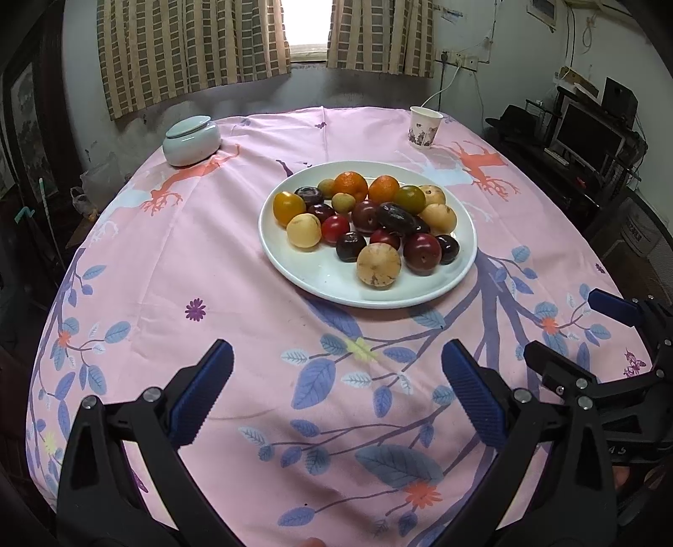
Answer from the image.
How far back from the lens is the pale lidded ceramic jar located at (x=191, y=141)? No need to be exact. Reply in plain English.
Depth: 17in.

What's the camera's distance to the paper cup located at (x=425, y=127)? No need to be exact. Reply in plain English.
Depth: 18in.

How far does the spot at (x=461, y=126) lie from the point of view of this shot? No need to be exact. Reply in plain English.
Around 24in.

Quick one: the white plate located at (x=320, y=269) nearer the lens than the spot at (x=244, y=154)?
Yes

Estimate the camera's range to the spot at (x=303, y=485). No need to be exact. Reply in plain English.
It's about 5in away.

How far from the camera would you say the yellow fruit located at (x=288, y=207) is? No need to be exact. Reply in plain English.
Close to 11in.

what depth is the spot at (x=473, y=89) at
No need to be exact. Reply in plain English.
The camera is 38in from the spot at (x=473, y=89).

